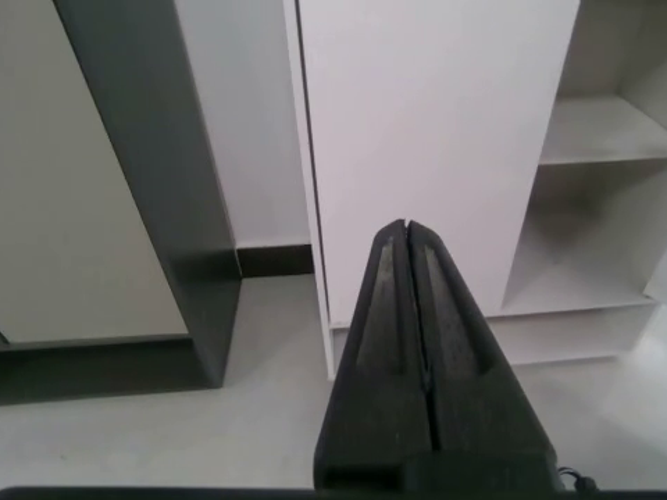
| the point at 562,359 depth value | 63.3 cm |
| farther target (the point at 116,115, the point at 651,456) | the point at 651,456 |
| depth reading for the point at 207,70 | 58.7 cm |
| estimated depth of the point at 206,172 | 63.3 cm |
